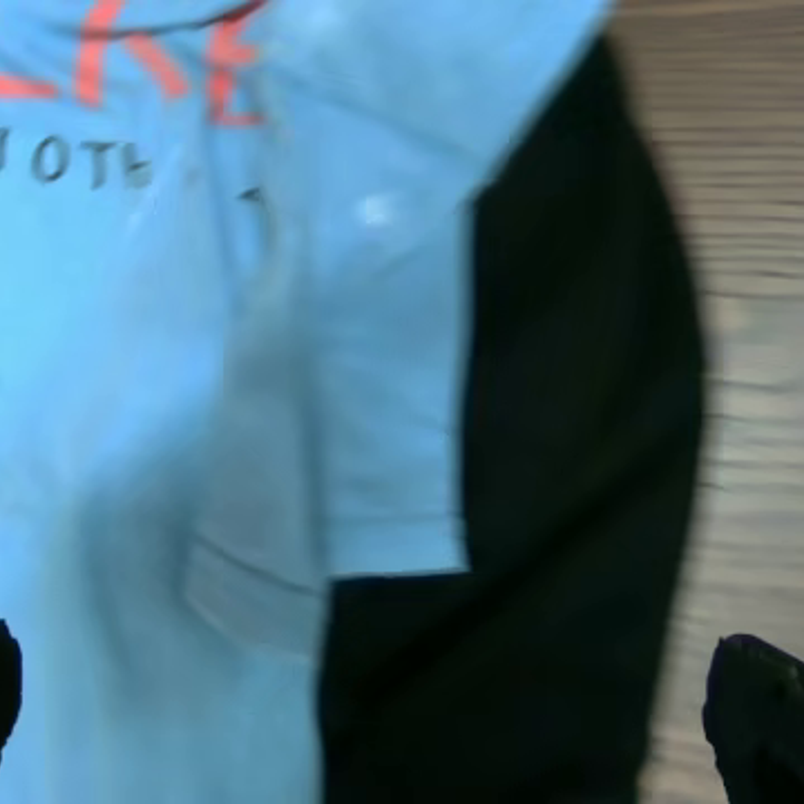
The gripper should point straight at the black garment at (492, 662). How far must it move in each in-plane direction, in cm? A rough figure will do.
4 right; 8 down

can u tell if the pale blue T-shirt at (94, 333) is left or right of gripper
left

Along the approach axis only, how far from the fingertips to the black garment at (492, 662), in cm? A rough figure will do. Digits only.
8

